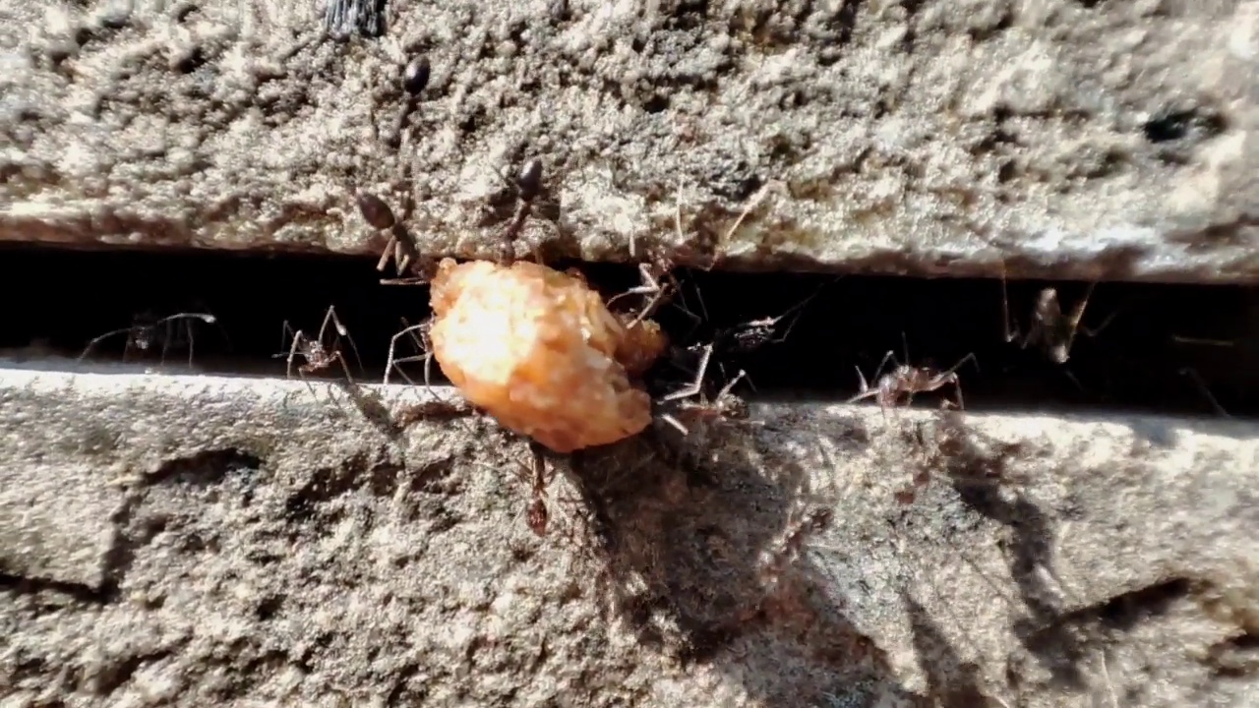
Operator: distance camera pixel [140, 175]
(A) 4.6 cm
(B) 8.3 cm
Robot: B
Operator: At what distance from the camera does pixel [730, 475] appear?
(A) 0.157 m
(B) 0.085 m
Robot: B
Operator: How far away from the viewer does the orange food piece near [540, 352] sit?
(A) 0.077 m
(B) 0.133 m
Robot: A
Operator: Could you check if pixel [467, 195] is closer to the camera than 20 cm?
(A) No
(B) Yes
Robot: B
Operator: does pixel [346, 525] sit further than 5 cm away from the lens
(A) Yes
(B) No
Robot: A
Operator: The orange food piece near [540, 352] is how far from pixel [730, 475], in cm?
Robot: 1.7 cm
